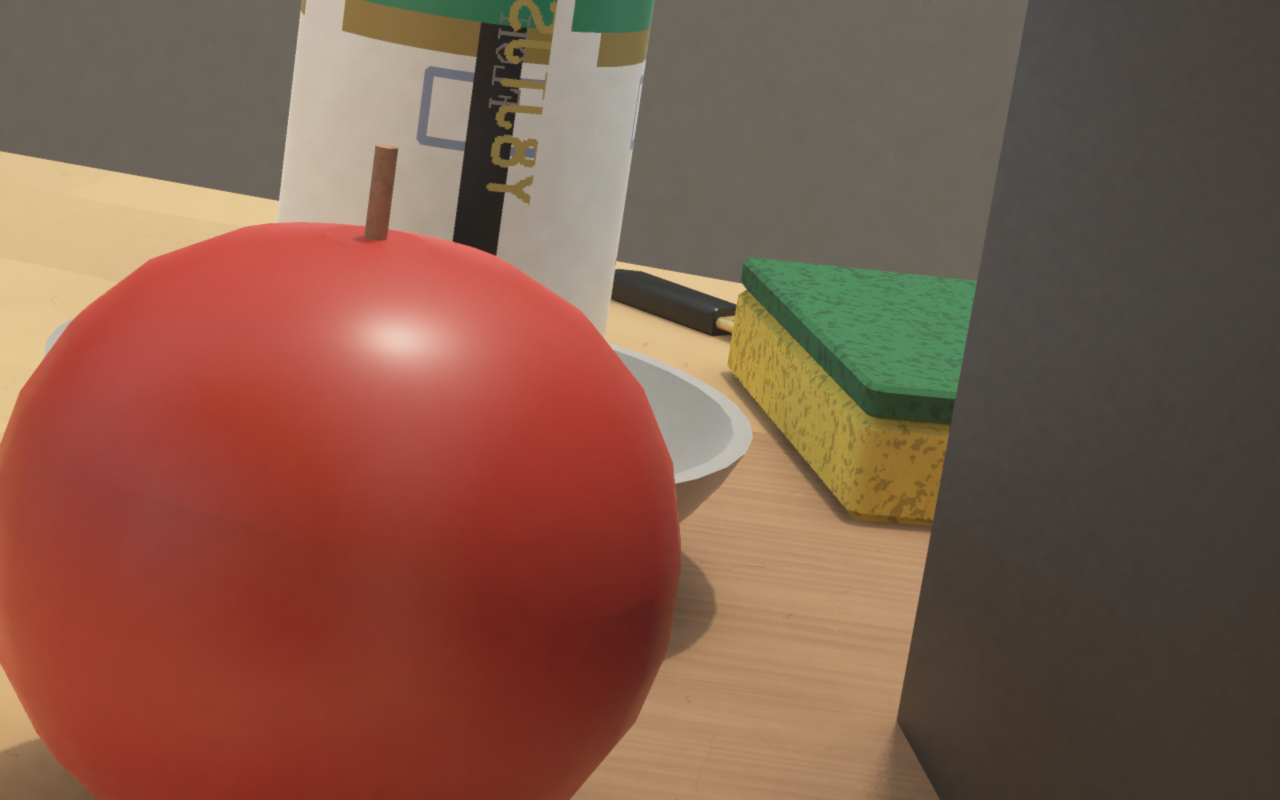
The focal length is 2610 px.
The distance from the camera to the plug seen at (673, 302) minus the distance to the spot at (523, 226) comes out to 3.7 inches.
The spot at (337, 654) lies at roughly 10.1 inches from the camera.
When the spot at (594, 653) and the spot at (928, 508) are compared by camera distance, the farther is the spot at (928, 508).
